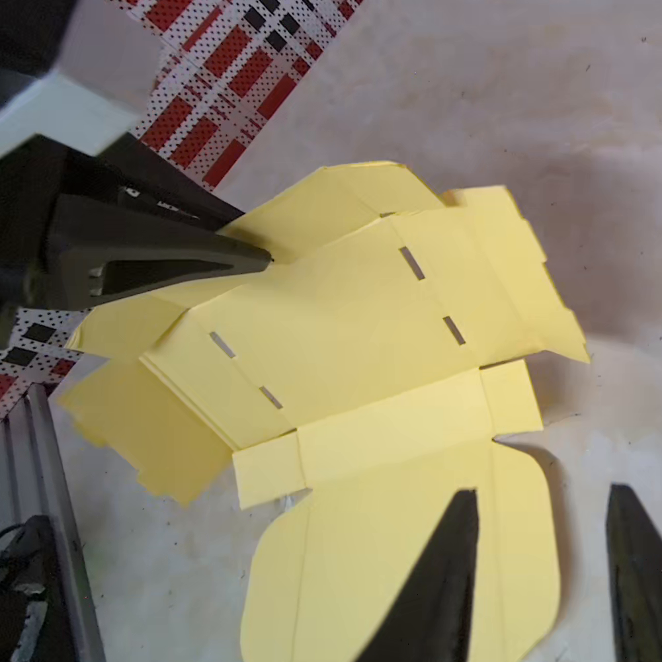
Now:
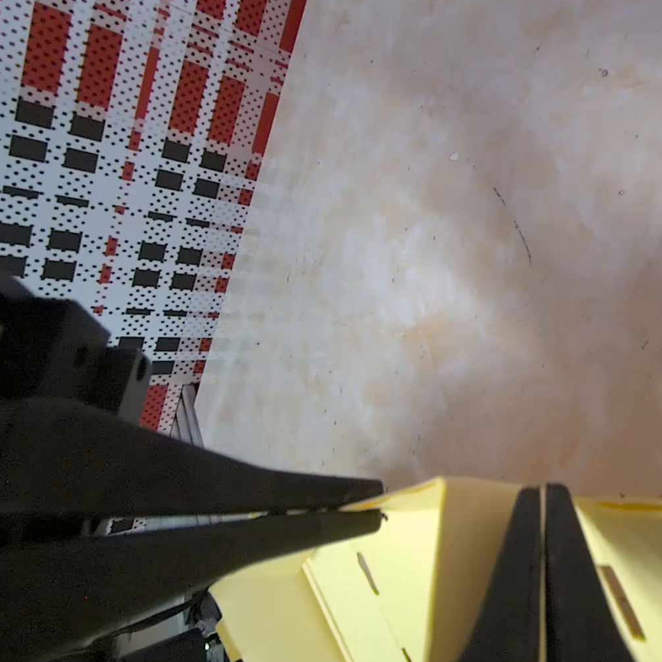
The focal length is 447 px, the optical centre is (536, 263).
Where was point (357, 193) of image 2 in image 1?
hidden
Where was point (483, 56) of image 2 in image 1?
[436, 135]
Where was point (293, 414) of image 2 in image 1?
hidden
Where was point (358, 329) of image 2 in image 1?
hidden
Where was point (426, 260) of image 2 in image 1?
hidden
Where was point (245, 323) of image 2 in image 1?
hidden
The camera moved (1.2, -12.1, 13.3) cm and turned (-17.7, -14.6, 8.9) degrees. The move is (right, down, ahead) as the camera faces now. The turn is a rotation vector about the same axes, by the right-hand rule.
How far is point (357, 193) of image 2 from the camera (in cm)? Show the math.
Same point in image 1: hidden, so can't triangulate
Estimated depth ~ 32.6 cm
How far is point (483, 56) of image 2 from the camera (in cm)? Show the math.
Same point in image 1: (436, 135)
Lens distortion: small, but non-square pixels can throw off triangulation
Estimated depth ~ 24.8 cm
